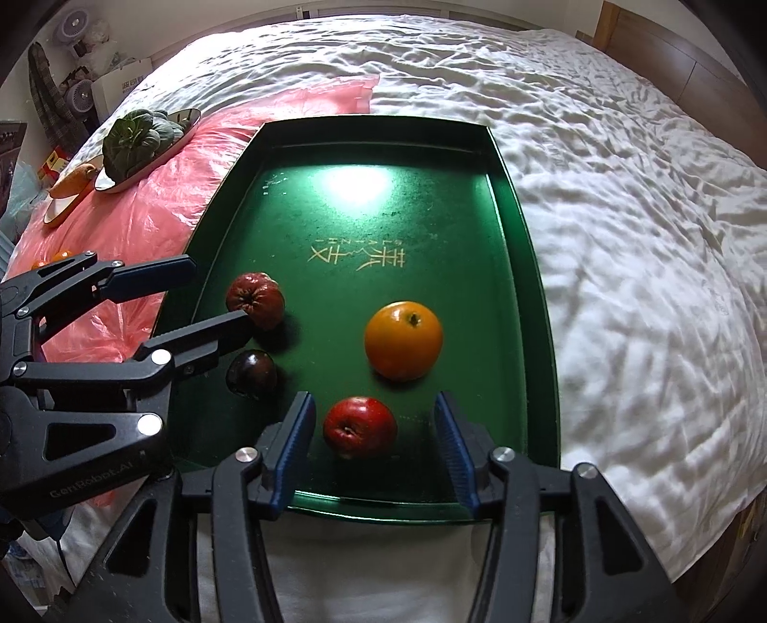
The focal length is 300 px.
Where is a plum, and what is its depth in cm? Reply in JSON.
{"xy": [252, 374], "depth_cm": 13.6}
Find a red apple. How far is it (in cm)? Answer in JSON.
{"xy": [360, 426], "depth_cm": 11.6}
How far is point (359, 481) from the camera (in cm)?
13.3
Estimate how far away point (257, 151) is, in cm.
23.0
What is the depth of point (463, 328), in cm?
16.6
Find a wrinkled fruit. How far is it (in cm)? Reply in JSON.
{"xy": [253, 299], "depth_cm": 14.3}
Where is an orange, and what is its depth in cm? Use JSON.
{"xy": [402, 340], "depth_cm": 12.8}
